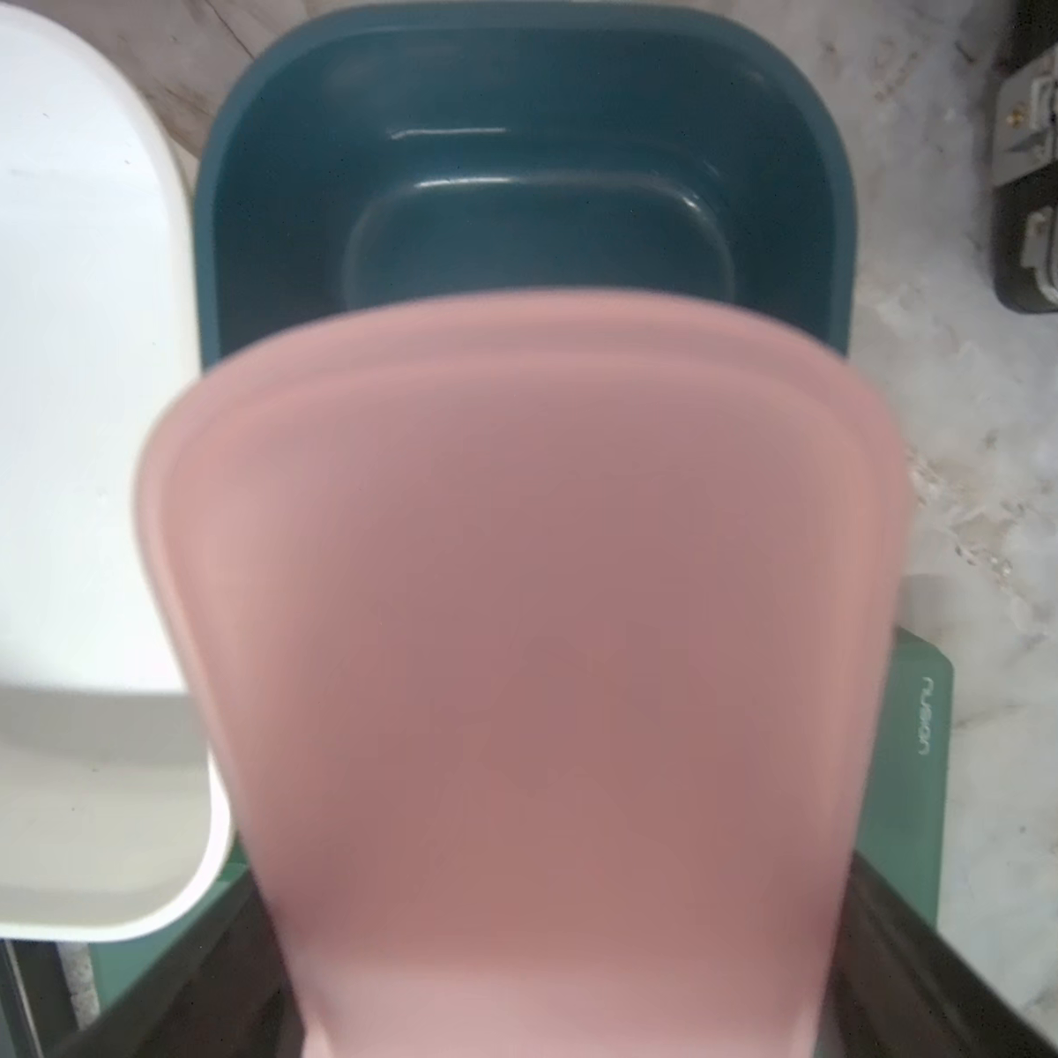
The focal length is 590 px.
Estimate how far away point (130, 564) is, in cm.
23.3
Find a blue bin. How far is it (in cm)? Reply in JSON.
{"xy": [443, 148], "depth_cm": 18.5}
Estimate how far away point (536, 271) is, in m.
0.203
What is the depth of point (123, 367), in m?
0.218
